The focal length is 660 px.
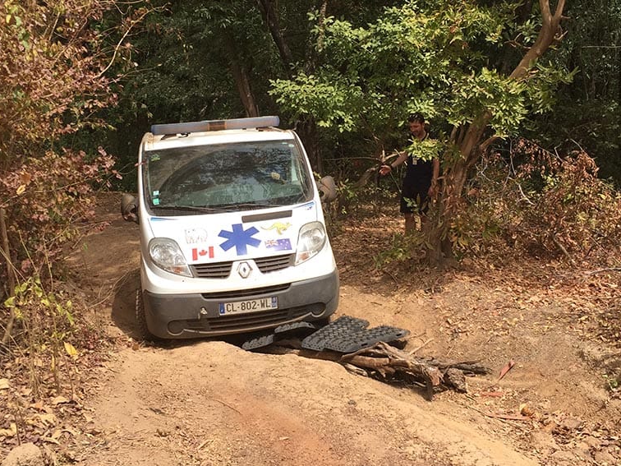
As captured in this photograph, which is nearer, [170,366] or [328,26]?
[170,366]

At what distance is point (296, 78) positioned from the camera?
28.9 ft

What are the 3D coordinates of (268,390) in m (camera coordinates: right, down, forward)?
(-0.32, 1.20, 5.03)

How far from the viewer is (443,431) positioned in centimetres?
457

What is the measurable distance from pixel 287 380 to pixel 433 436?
126cm

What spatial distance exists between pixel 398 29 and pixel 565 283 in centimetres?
337

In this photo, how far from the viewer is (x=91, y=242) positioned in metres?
10.1

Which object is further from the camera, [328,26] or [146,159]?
[328,26]

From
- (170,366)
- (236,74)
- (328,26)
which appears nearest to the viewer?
(170,366)

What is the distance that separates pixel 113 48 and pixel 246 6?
5673mm

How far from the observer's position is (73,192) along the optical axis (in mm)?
5734

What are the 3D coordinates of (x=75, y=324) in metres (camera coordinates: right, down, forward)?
(-1.96, 0.76, 5.53)

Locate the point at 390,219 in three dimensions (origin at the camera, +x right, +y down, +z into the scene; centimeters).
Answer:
(142, -23, 1172)

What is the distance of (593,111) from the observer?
44.1 feet

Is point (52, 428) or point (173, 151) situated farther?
point (173, 151)

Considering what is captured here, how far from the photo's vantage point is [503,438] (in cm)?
494

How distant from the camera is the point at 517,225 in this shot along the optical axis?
316 inches

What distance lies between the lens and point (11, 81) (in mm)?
4355

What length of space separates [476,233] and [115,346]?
431 cm

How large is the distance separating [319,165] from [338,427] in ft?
24.2

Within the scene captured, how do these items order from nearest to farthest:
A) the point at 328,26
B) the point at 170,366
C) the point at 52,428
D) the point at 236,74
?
1. the point at 52,428
2. the point at 170,366
3. the point at 328,26
4. the point at 236,74

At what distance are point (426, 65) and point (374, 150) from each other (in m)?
3.72

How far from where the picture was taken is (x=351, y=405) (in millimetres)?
4827
